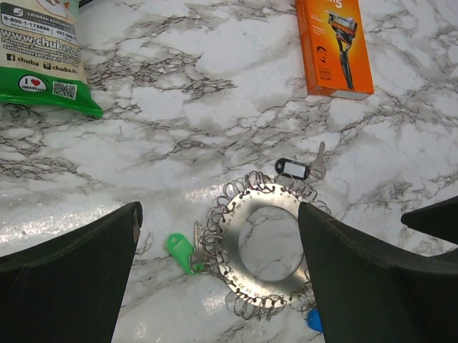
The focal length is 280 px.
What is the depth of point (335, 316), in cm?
9.9
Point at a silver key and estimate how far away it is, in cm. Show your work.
Position in the image: (199, 259)
Endpoints: (199, 222), (199, 271)
Apparent span = 271 − 222 = 49 px
Physical span ≈ 5.1 cm
Depth = focal length × physical span / apparent span = 280 × 5.1 / 49 = 29.1 cm
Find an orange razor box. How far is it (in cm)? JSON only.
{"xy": [333, 43], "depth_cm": 39.8}
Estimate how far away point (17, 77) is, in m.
0.227
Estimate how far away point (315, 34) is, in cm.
38.9
